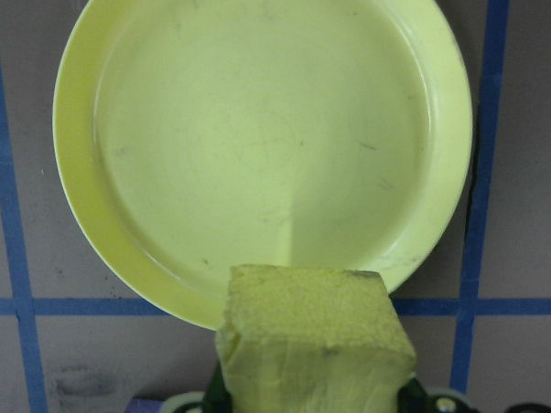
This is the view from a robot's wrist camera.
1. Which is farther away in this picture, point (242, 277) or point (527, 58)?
Point (527, 58).
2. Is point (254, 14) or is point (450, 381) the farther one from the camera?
Point (450, 381).
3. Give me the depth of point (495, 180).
About 21.1 centimeters.
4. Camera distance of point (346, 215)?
About 21.2 centimeters.
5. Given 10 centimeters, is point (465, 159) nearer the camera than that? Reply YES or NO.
NO.
